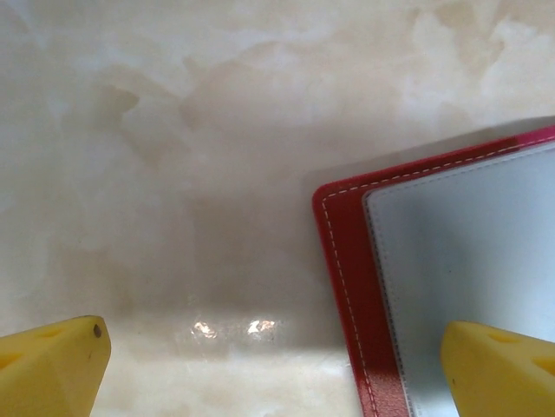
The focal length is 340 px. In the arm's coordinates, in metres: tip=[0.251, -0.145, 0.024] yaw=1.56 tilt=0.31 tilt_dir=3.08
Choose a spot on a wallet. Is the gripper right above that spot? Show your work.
Wallet: at (440, 239)
Going straight down, the gripper lands at: (273, 314)
Error right in the image ≈ 0.048 m
Error up in the image ≈ 0.026 m
Image right, in the arm's axes = (cos(yaw), sin(yaw)) = (cos(1.56), sin(1.56)) = (0.011, 1.000)
Image up, in the arm's axes = (-sin(yaw), cos(yaw)) = (-1.000, 0.011)
Move = error right * image right + error up * image up = 0.048 * (0.011, 1.000) + 0.026 * (-1.000, 0.011) = (-0.025, 0.048) m
New position = tip + move = (0.251, -0.145) + (-0.025, 0.048) = (0.226, -0.097) m
Length of the move = sqrt((-0.025)^2 + 0.048^2) = 0.054 m
Lined up (within 0.02 m)? 0.054 >= 0.02, so no
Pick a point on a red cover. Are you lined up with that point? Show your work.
Red cover: at (338, 206)
Going straight down, the gripper lands at: (273, 314)
Error right in the image ≈ 0.019 m
Error up in the image ≈ 0.034 m
Image right, in the arm's axes = (cos(yaw), sin(yaw)) = (cos(1.56), sin(1.56)) = (0.011, 1.000)
Image up, in the arm's axes = (-sin(yaw), cos(yaw)) = (-1.000, 0.011)
Move = error right * image right + error up * image up = 0.019 * (0.011, 1.000) + 0.034 * (-1.000, 0.011) = (-0.034, 0.019) m
New position = tip + move = (0.251, -0.145) + (-0.034, 0.019) = (0.217, -0.126) m
Length of the move = sqrt((-0.034)^2 + 0.019^2) = 0.039 m
Lined up (within 0.02 m)? 0.039 >= 0.02, so no
